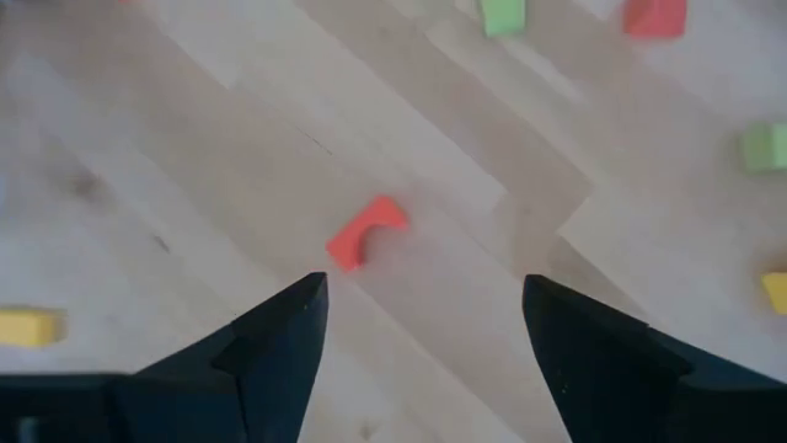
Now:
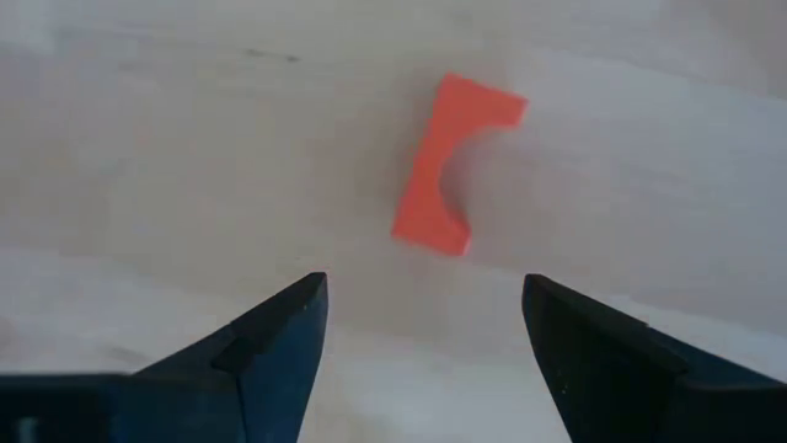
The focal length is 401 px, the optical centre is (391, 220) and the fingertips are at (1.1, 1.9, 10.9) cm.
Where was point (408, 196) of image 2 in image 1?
[340, 233]
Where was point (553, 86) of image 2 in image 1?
[428, 221]
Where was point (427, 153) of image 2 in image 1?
[357, 219]
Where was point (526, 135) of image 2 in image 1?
[407, 236]
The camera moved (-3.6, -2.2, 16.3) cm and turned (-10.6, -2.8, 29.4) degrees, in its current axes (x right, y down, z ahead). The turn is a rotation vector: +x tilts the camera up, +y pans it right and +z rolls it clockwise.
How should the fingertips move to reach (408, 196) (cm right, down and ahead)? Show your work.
Same point in image 1: (340, 233)
Lens distortion: small
With the camera's turn undone = (340, 233) rotated by (10.6, 2.8, -29.4) degrees = (353, 180)
Disparity in x = 353 − 408 = -55 px
Pixels from centre = 353 − 391 = -38 px
Depth = (focal length × move right − pixels from centre × move ahead) ÷ disparity = (401 × (-3.6) − (-38) × 16.3) ÷ (-55) = (-1443.6 − (-619.4)) ÷ (-55) = -824.2 ÷ (-55) = 15.0 cm
Right of the camera = (x − centre x) × depth ÷ focal length = (408 − 391) × 15.0 ÷ 401 = 0.6 cm
Down from the camera = (y − centre y) × depth ÷ focal length = (196 − 220) × 15.0 ÷ 401 = -0.9 cm
Offset = (right, down, depth) − fingertips = (0.6, -0.9, 15.0) − (1.1, 1.9, 10.9) = (-0.5, -2.8, 4.1) cm
Between the fingers? no
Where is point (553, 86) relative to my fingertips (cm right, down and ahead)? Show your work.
Same point in image 1: (428, 221)
Lens distortion: small
With the camera's turn undone = (428, 221) rotated by (10.6, 2.8, -29.4) degrees = (425, 125)
Disparity in x = 425 − 553 = -128 px
Pixels from centre = 425 − 391 = 34 px
Depth = (focal length × move right − pixels from centre × move ahead) ÷ disparity = (401 × (-3.6) − 34 × 16.3) ÷ (-128) = (-1443.6 − 554.2) ÷ (-128) = -1997.8 ÷ (-128) = 15.6 cm
Right of the camera = (x − centre x) × depth ÷ focal length = (553 − 391) × 15.6 ÷ 401 = 6.3 cm
Down from the camera = (y − centre y) × depth ÷ focal length = (86 − 220) × 15.6 ÷ 401 = -5.2 cm
Offset = (right, down, depth) − fingertips = (6.3, -5.2, 15.6) − (1.1, 1.9, 10.9) = (5.2, -7.1, 4.7) cm
Between the fingers? no
